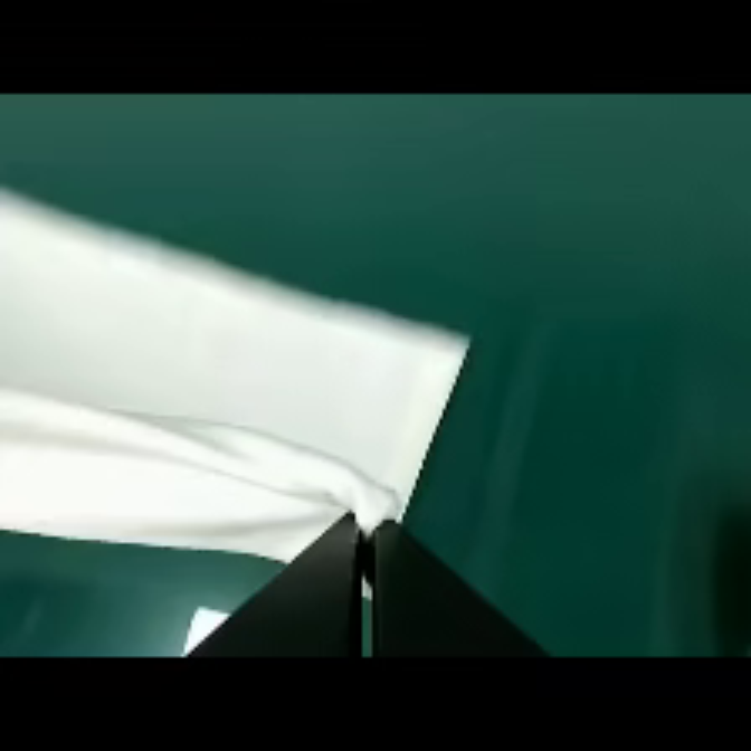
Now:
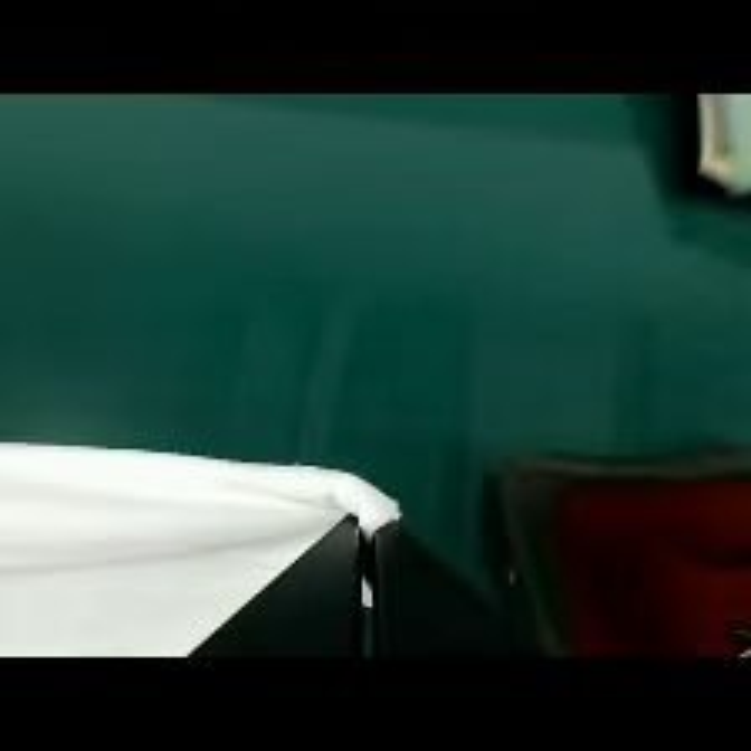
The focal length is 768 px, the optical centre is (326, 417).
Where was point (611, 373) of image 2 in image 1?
out of view
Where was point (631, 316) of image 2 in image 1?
out of view
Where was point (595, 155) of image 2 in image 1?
out of view
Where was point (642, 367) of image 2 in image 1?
out of view
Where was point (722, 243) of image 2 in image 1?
out of view
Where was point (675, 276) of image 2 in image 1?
out of view
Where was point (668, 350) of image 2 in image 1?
out of view
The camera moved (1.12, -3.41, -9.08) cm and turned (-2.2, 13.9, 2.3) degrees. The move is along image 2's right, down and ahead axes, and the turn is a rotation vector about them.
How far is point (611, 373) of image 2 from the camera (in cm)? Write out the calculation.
In image 1: out of view, so can't triangulate
Depth by eye ≈ 60.0 cm
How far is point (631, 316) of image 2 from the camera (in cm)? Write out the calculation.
In image 1: out of view, so can't triangulate
Depth by eye ≈ 61.4 cm
